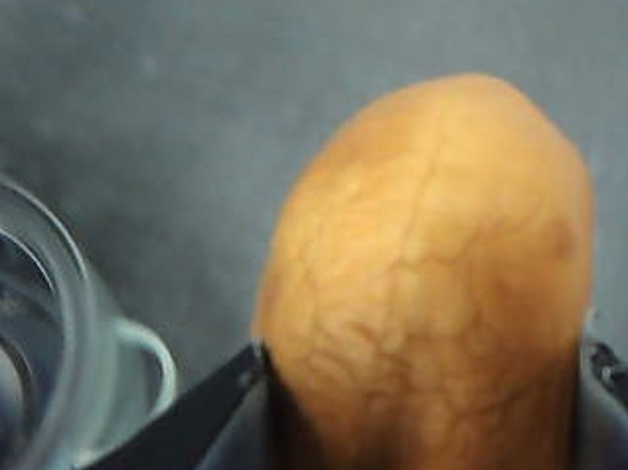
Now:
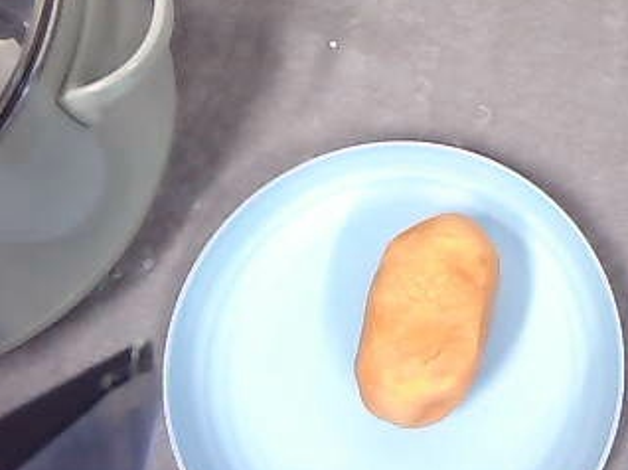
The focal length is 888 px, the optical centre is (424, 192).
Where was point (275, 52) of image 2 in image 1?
hidden
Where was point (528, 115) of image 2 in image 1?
hidden
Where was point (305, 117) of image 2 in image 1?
hidden
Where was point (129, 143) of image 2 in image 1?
out of view
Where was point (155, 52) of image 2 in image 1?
hidden
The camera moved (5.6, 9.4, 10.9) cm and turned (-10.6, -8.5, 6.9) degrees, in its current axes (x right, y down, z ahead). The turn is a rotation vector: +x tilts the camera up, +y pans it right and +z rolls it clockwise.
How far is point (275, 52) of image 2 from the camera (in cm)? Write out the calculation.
Match in image 1: hidden, so can't triangulate
Estimated depth ≈ 47.4 cm
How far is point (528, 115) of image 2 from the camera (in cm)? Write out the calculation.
Match in image 1: hidden, so can't triangulate
Estimated depth ≈ 44.6 cm
